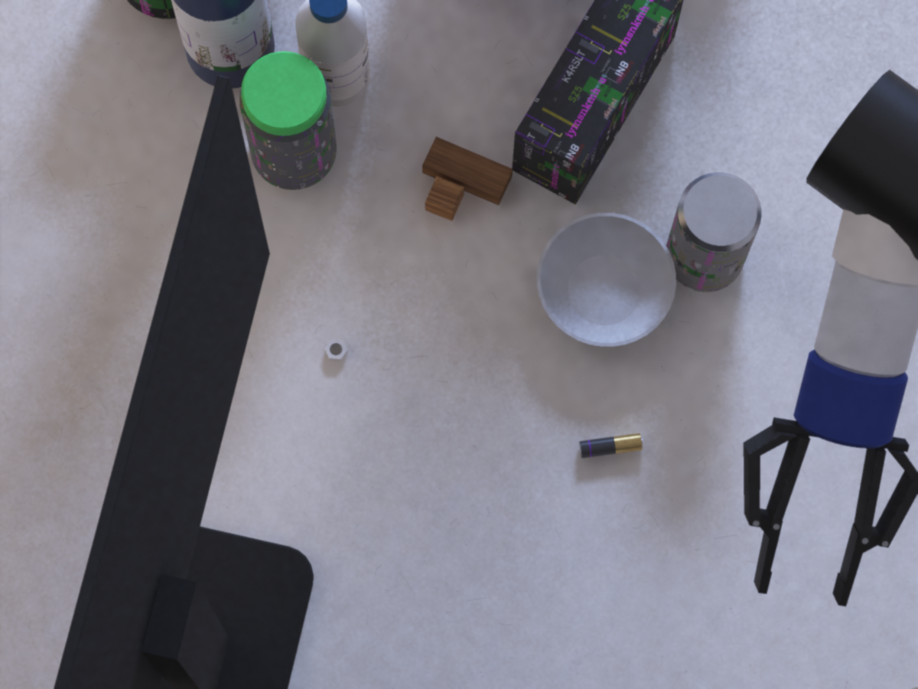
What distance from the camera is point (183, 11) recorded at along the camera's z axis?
6.507ft

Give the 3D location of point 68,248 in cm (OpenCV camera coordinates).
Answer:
(-32.5, -8.0, 208.8)

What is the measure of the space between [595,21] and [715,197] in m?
0.18

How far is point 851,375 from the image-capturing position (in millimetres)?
1734

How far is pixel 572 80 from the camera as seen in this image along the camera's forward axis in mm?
2027

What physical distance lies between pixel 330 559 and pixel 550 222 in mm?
337

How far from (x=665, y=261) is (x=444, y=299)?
185 mm

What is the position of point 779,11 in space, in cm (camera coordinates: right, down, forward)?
(27.4, -28.4, 214.6)

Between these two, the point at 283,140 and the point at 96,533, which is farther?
the point at 283,140

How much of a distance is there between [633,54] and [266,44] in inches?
12.07

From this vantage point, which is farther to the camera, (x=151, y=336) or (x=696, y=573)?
(x=696, y=573)

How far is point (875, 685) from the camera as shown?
199.9 centimetres

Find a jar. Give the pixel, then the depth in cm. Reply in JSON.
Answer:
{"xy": [288, 120], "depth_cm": 196.4}

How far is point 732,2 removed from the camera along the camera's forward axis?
84.55 inches

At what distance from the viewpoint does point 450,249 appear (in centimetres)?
208.9

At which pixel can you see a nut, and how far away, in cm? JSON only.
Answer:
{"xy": [336, 344], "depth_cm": 206.3}

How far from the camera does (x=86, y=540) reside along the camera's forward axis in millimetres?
2025

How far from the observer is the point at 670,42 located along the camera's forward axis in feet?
6.99
